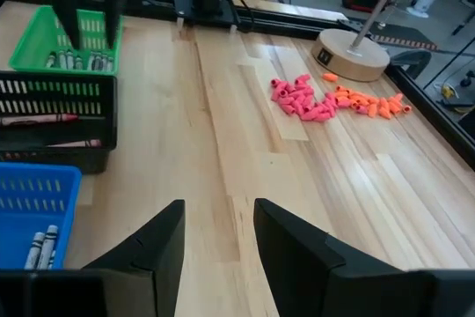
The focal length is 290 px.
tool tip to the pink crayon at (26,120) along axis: 8.4 in
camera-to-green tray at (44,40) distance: 15.3 in
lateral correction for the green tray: Left
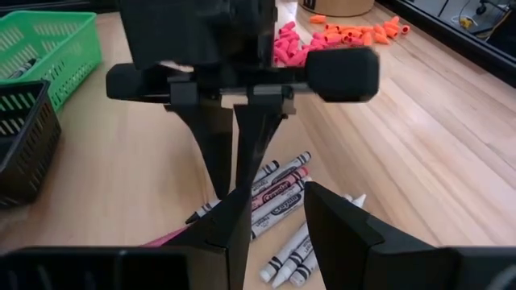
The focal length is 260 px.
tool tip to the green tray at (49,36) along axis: 11.3 in
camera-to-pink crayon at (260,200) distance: 8.2 in
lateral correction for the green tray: Left
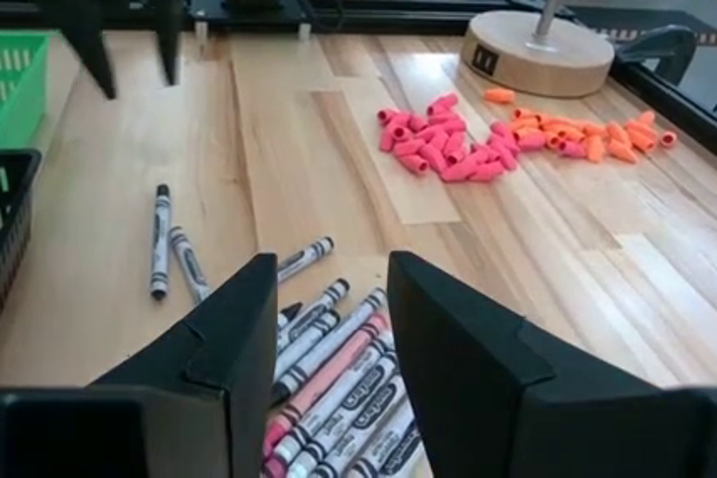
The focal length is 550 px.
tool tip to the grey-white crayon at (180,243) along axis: 7.3 in
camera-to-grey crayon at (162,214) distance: 13.0 in
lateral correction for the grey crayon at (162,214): Left
